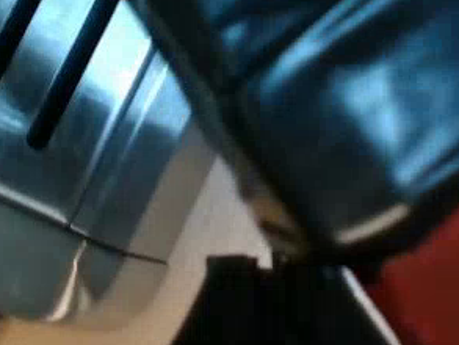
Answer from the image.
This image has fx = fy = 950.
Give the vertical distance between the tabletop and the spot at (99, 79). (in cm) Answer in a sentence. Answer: It's 5.6 cm up.
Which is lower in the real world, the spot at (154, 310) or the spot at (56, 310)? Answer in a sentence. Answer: It's the spot at (154, 310).
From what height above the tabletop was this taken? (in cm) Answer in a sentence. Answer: The camera is at 26.5 cm.
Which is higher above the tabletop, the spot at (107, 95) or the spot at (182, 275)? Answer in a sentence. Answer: It's the spot at (107, 95).
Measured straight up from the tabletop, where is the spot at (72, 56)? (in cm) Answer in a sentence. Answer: It's 5.4 cm up.
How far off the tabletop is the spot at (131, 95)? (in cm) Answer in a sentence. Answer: Its height is 5.5 cm.
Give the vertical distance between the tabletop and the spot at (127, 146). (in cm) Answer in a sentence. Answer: Its height is 5.3 cm.
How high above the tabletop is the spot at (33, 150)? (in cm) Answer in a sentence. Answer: It's 5.6 cm up.
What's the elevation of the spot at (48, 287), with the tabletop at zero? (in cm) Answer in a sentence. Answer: It's 5.4 cm up.
